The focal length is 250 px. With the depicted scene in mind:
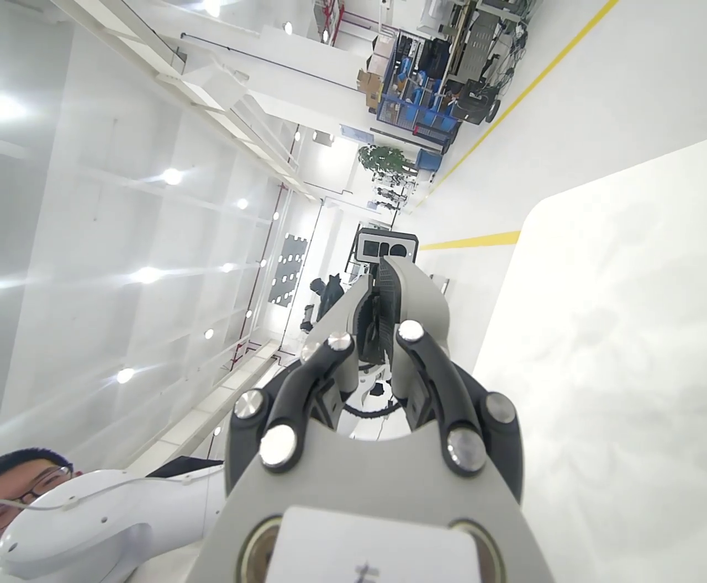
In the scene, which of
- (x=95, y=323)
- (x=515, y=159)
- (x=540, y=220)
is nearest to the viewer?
(x=540, y=220)

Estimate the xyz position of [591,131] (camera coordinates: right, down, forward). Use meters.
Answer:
(1.224, -0.796, 1.387)

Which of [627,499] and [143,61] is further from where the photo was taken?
[143,61]

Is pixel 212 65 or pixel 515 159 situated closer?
pixel 515 159

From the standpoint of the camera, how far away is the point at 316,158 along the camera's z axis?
7704mm

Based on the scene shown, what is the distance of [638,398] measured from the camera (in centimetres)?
23.8

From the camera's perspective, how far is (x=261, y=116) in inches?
233.86

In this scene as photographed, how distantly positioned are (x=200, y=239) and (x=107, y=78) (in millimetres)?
3039

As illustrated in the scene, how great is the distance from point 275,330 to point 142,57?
6887 millimetres

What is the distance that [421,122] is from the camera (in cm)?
469.5

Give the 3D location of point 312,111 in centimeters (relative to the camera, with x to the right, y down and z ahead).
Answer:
(-127.4, -328.4, 499.8)

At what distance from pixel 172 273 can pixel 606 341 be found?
6915 millimetres

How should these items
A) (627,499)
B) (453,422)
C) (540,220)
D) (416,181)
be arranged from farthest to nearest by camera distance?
(416,181) → (540,220) → (627,499) → (453,422)

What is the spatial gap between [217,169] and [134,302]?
11.371ft

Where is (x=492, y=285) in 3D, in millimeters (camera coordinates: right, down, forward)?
(922, 98, 1920)

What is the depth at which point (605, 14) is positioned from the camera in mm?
1567

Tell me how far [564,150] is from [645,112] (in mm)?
471

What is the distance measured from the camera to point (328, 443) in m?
0.061

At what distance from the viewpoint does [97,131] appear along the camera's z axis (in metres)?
4.003

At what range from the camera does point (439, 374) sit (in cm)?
7.4

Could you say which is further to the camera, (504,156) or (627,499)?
(504,156)

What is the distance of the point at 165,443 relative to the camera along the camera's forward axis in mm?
5687

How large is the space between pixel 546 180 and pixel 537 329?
170.4 centimetres
